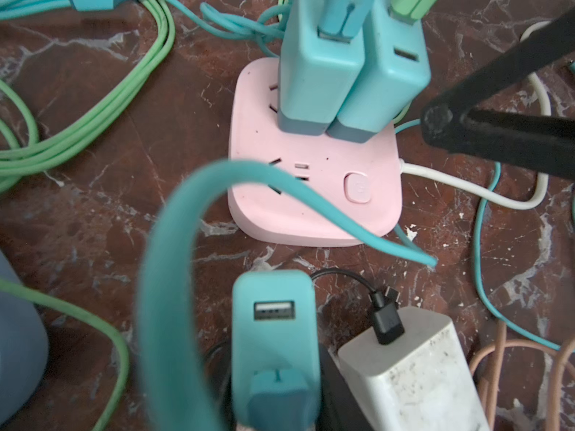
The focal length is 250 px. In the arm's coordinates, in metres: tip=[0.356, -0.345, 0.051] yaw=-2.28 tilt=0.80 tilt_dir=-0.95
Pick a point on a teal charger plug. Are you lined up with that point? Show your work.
Teal charger plug: pixel (275, 367)
Where the gripper would land if lowered vertically: (273, 360)
Offset right in the picture ≈ -0.006 m
Offset up in the picture ≈ 0.004 m
Picture right, in the arm's axes = (cos(yaw), sin(yaw)) = (cos(-2.28), sin(-2.28)) = (-0.651, -0.759)
Picture up, in the arm's axes = (-sin(yaw), cos(yaw)) = (0.759, -0.651)
Move = offset right × picture right + offset up × picture up = -0.006 × (-0.651, -0.759) + 0.004 × (0.759, -0.651) = (0.007, 0.002) m
Goal = tip + move = (0.356, -0.345) + (0.007, 0.002) = (0.363, -0.343) m
Distance to move = √(0.007² + 0.002²) = 0.007 m
Lined up (within 0.02 m)? 0.007 < 0.02, so yes
